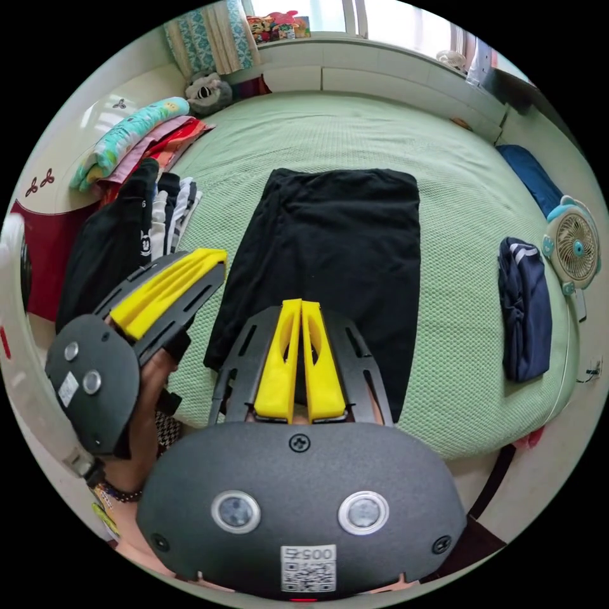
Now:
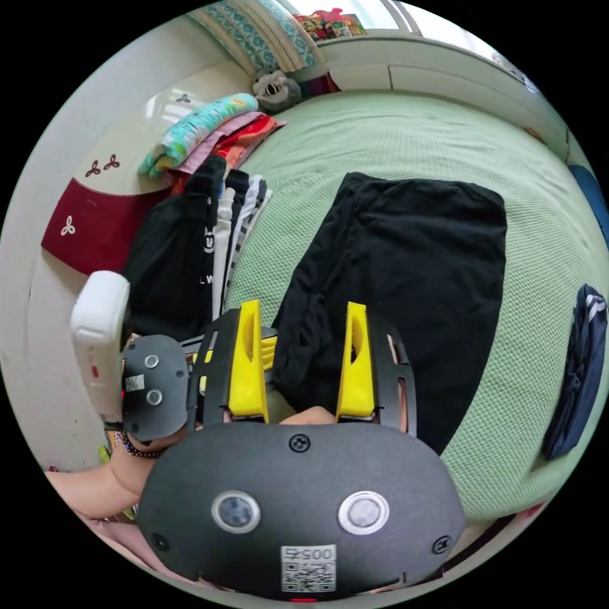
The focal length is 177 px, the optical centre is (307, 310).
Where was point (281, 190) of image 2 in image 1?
[210, 191]
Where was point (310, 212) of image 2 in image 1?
[240, 208]
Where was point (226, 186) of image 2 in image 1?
[158, 189]
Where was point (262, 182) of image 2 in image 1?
[193, 184]
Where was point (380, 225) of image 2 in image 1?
[304, 212]
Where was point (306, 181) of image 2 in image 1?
[234, 180]
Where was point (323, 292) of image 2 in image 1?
[258, 276]
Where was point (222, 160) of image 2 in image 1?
[155, 163]
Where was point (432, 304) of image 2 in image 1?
[359, 270]
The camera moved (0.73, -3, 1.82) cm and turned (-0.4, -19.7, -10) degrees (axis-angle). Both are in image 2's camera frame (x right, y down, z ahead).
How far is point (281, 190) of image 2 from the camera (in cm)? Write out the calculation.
Match in image 1: (210, 191)
Lens distortion: too large to triangulate
Depth ≈ 35.5 cm
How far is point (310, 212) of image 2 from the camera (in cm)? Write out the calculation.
Match in image 1: (240, 208)
Lens distortion: too large to triangulate
Depth ≈ 29.8 cm
